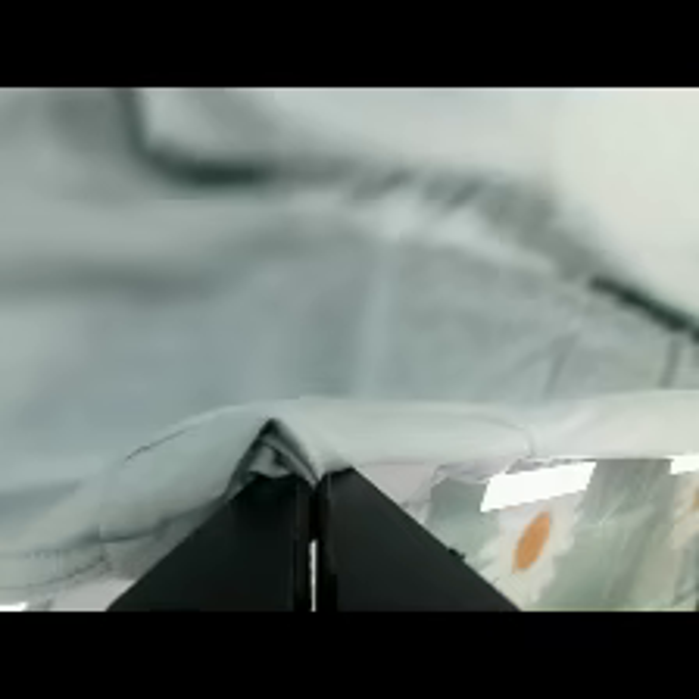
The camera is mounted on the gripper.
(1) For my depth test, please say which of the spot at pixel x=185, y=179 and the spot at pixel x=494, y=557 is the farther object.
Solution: spot at pixel x=494, y=557
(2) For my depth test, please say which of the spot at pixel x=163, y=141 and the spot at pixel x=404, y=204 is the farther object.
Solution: spot at pixel x=404, y=204
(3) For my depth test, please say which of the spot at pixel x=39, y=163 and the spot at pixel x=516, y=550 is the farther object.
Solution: spot at pixel x=516, y=550
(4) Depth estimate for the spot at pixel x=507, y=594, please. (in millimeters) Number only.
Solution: 471
